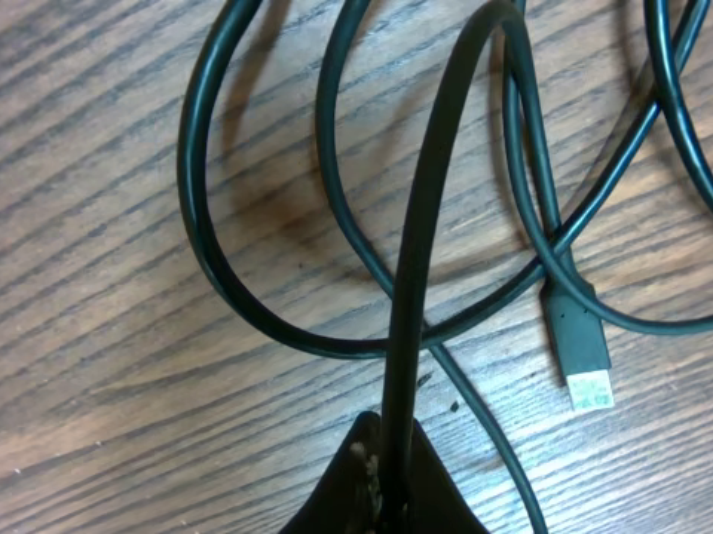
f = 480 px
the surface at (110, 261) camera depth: 13 cm
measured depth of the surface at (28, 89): 12 cm
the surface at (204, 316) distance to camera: 13 cm
